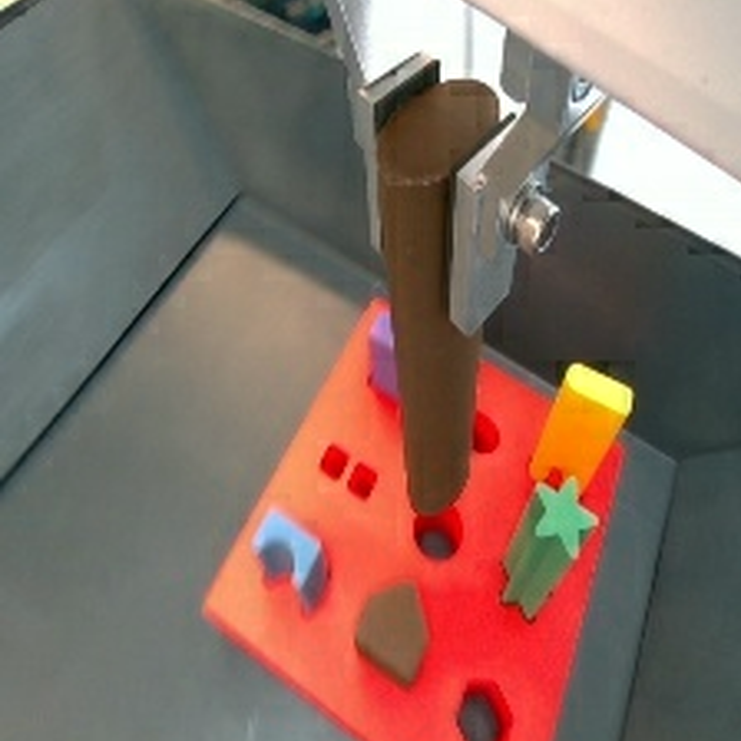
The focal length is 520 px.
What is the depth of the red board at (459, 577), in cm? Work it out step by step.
Physical size ≈ 22.8 cm
Edge pixels: (277, 474), (577, 644)
Apparent size = √((577 − 277)² + (644 − 474)²) = 345 px
Distance = focal length × physical size ÷ apparent size = 520 × 22.8 ÷ 345 = 34.4 cm
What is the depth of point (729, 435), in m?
0.426
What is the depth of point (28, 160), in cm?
44.5
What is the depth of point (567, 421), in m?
0.334
